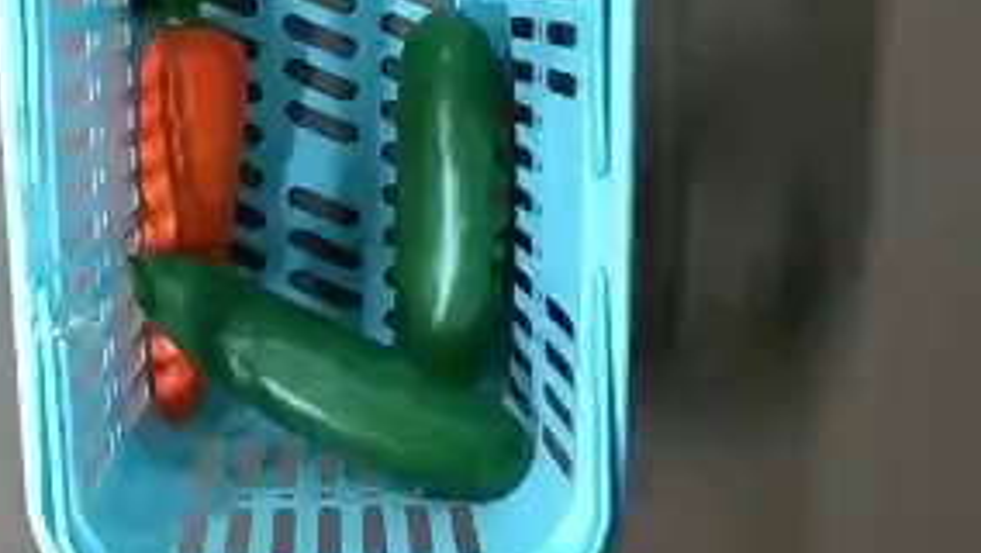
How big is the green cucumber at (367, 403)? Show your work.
True size ≈ 16.6 cm
Edge pixels: (136, 287), (519, 479)
Size in pixels = sqrt((519 - 136)^2 + (479 - 287)^2) = 428 px
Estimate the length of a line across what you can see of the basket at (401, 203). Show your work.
True size ≈ 19.8 cm
Edge pixels: (8, 203), (630, 203)
Size in pixels = 630 - 8 = 622 px
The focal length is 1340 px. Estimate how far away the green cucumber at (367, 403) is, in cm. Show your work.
Distance = focal length * true size / size in pixels = 1340 * 16.6 / 428 = 52.0 cm
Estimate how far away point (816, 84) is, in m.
0.566
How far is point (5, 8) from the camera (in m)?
0.415
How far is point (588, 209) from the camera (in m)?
0.441
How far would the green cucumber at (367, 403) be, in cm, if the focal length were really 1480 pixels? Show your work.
Distance = focal length * true size / size in pixels = 1480 * 16.6 / 428 = 57.4 cm
